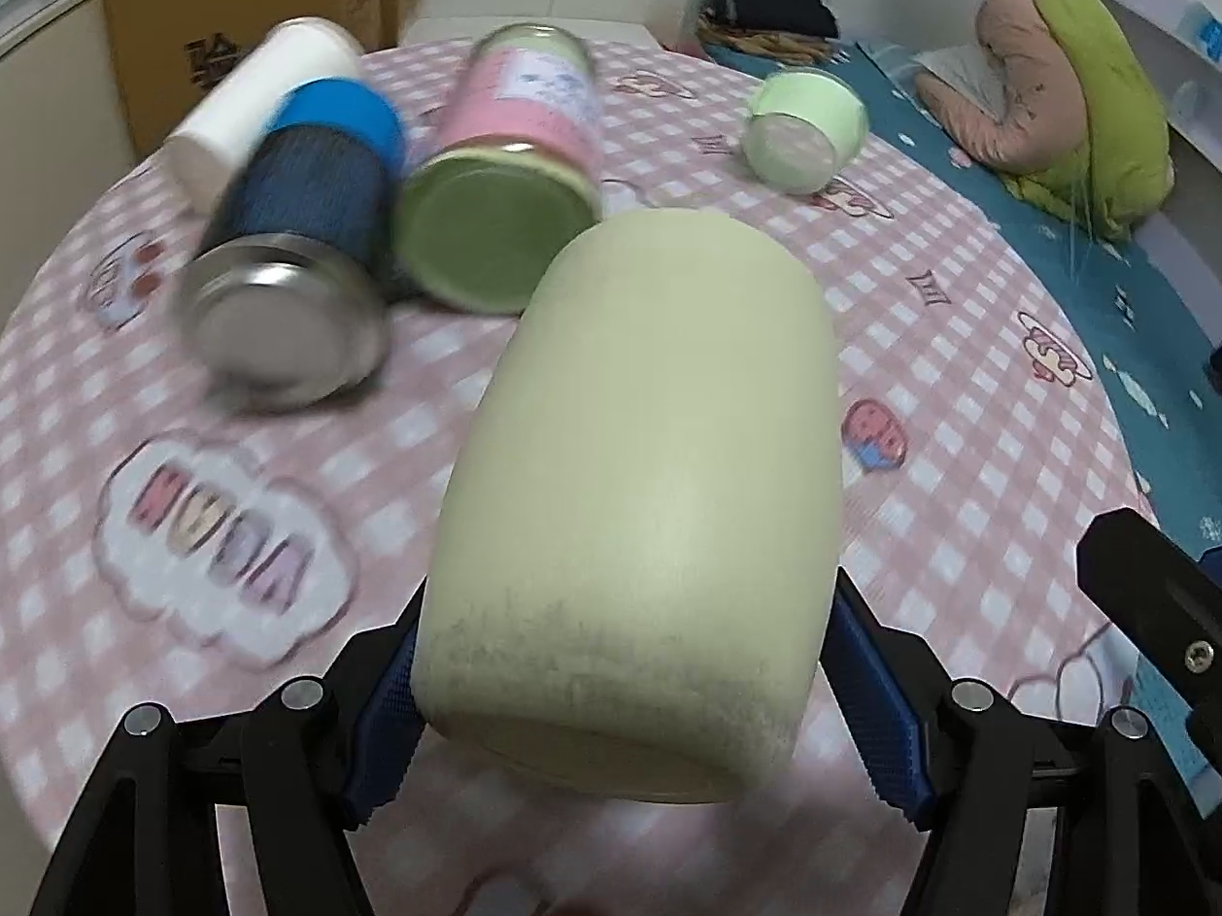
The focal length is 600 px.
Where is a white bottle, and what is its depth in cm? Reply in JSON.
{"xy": [257, 95], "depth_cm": 18.7}
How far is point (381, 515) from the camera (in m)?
0.150
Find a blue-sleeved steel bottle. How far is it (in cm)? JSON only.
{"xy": [296, 251], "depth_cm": 12.1}
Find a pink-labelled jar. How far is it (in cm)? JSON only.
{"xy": [510, 183], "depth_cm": 15.9}
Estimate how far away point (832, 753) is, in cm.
13.1
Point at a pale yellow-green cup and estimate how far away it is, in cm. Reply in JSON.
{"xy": [646, 493], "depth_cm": 8.3}
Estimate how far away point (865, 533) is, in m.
0.174
